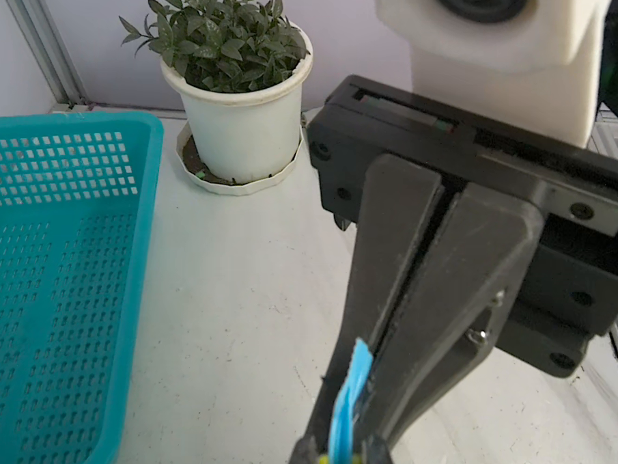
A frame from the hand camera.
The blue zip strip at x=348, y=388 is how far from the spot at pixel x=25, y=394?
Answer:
44.3 cm.
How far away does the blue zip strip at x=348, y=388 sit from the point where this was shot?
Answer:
10.3 cm.
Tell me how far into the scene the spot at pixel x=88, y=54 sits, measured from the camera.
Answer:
67.5 cm.
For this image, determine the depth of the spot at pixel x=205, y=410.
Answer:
43.5 cm.
